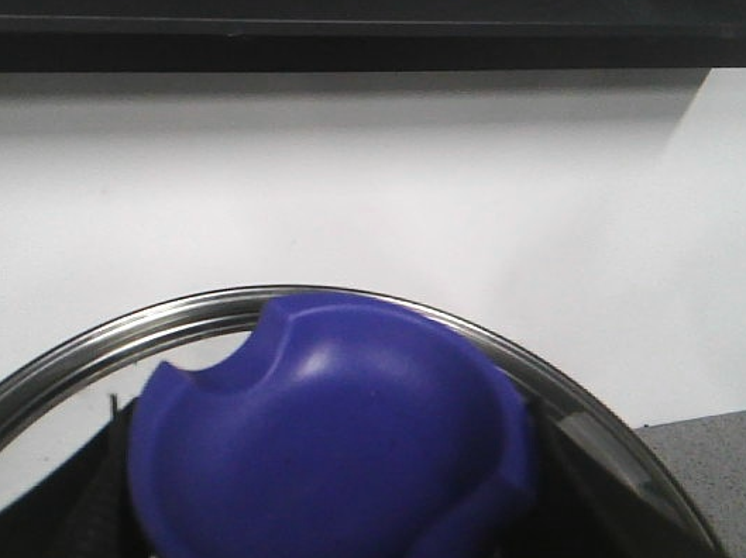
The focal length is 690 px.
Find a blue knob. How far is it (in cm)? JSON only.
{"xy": [337, 471], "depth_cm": 10.7}
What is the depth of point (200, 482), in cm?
9.9
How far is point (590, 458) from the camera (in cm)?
9.3
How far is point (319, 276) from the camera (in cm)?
41.8
